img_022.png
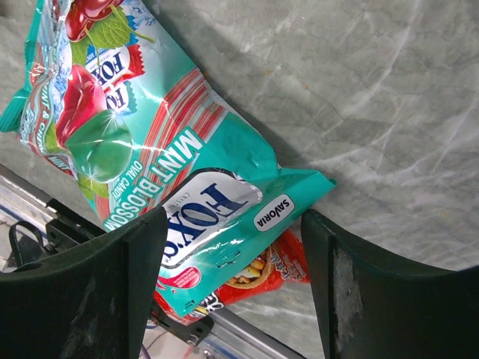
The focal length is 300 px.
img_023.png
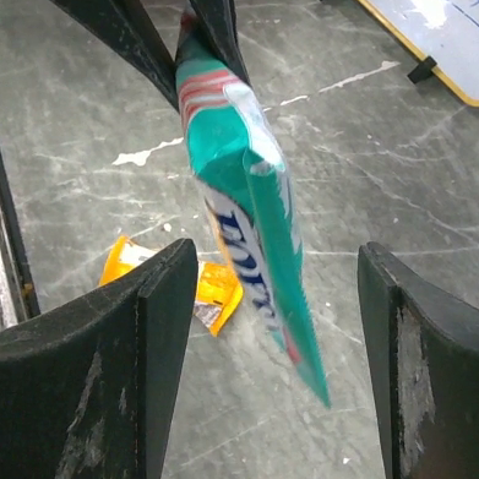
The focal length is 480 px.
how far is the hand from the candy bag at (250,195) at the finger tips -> Something like 0.8 inches.
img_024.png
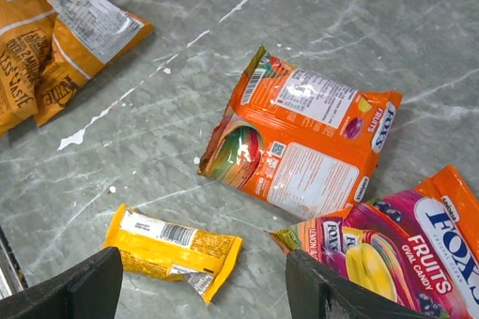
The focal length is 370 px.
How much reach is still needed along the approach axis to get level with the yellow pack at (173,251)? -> The yellow pack at (173,251): 4.0 inches.
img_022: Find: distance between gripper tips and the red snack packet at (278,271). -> 1.8 inches in a straight line.
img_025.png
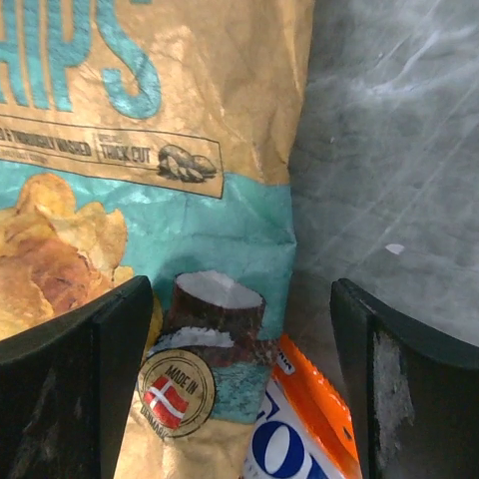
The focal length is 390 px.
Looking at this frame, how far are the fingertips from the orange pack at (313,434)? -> It measures 2.6 inches.
